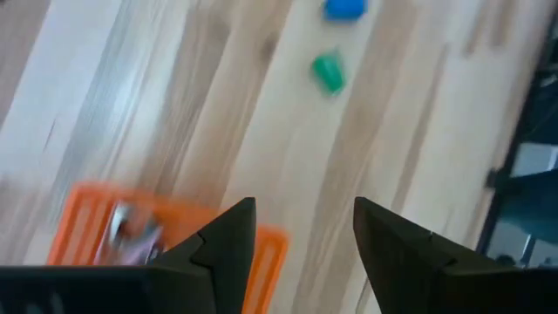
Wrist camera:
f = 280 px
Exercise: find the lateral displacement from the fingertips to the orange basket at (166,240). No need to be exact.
left by 4in
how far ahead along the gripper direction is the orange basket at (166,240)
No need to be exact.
4in
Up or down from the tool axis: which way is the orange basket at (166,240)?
down
